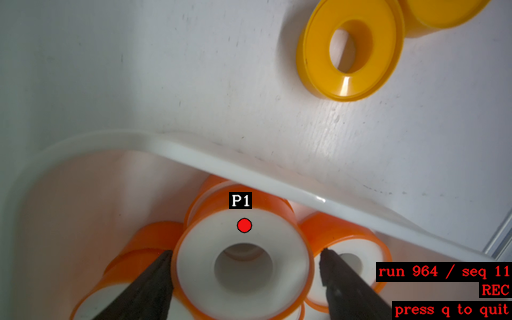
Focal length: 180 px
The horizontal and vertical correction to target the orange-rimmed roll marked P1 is 0.2 inches to the left and 0.9 inches up.
